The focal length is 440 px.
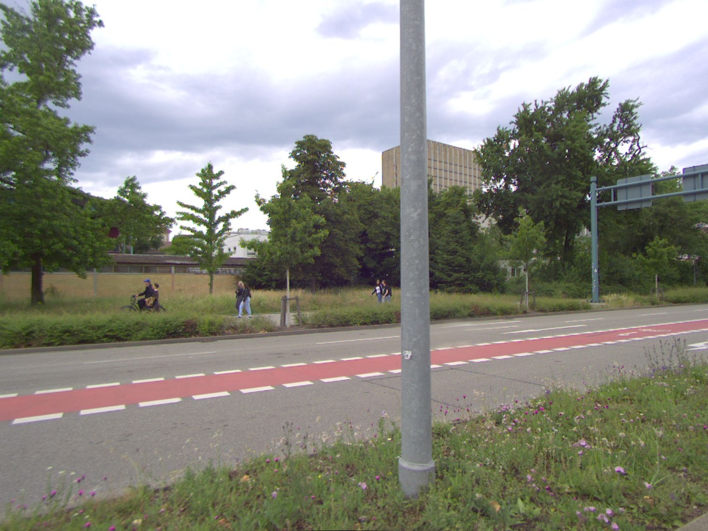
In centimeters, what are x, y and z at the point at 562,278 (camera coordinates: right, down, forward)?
(1727, 108, 3643)

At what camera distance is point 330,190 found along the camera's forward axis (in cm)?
2971

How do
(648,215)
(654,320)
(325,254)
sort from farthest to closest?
(648,215) > (325,254) > (654,320)

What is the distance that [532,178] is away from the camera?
4042cm

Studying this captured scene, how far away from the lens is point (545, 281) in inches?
1389

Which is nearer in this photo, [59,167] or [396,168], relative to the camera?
[396,168]

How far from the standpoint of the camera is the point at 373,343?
38.4ft

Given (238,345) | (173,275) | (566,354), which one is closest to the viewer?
(566,354)

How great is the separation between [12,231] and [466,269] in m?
29.6

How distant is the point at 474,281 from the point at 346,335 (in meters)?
23.9

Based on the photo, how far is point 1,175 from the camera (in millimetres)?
19241

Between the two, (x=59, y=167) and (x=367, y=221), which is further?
(x=367, y=221)

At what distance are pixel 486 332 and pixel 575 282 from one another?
26749mm

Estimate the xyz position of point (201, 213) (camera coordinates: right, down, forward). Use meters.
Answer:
(-8.84, -2.89, 25.07)

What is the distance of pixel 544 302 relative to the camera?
940 inches

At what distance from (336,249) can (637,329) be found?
18705mm

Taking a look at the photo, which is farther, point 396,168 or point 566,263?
point 566,263

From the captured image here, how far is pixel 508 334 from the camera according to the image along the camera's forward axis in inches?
525

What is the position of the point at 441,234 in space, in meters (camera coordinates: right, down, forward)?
(7.30, -2.51, 36.46)

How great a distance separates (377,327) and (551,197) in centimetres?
2607

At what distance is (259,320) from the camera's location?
52.1 feet

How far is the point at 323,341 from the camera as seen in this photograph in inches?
486

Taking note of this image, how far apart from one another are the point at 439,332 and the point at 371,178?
2998cm
